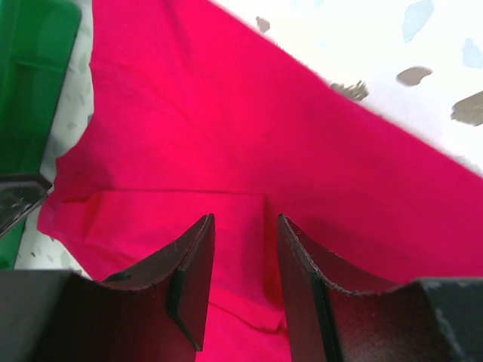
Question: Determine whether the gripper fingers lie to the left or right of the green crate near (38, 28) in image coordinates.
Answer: right

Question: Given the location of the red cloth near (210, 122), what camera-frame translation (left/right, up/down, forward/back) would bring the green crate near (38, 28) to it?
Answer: right 5 in, down 3 in, back 1 in

